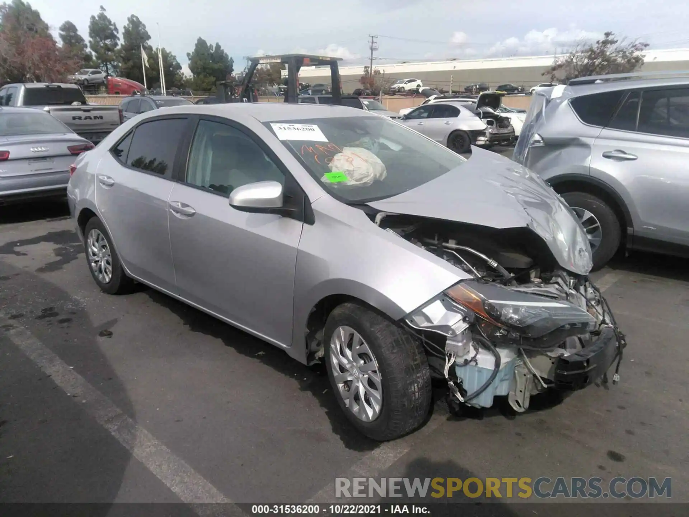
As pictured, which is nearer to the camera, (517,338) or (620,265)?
(517,338)

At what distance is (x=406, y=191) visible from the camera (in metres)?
3.25

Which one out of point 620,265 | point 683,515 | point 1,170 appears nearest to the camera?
point 683,515

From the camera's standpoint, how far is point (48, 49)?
34125 millimetres

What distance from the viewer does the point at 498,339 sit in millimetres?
2477

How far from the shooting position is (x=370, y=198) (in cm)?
309

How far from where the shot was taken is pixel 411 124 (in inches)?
632

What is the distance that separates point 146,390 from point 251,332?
77 cm

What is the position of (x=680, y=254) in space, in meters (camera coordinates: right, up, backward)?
(3.08, 0.04, -4.76)

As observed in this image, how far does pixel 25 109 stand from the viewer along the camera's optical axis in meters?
8.30

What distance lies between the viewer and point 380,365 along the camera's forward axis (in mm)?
2600

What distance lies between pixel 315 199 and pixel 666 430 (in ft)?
7.75

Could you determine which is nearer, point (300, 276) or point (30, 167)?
point (300, 276)

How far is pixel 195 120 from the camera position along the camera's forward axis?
3.79m

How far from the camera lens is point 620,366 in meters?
3.53

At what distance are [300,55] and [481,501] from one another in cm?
979

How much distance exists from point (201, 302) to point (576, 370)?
2484 millimetres

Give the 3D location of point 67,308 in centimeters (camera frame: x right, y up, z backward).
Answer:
(-249, -45, -466)

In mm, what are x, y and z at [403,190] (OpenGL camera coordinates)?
(374, 433, -3305)

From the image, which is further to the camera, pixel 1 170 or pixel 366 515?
pixel 1 170

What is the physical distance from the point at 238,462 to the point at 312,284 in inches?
39.7

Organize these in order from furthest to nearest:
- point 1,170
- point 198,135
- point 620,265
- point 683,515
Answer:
point 1,170, point 620,265, point 198,135, point 683,515

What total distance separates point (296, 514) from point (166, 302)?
113 inches
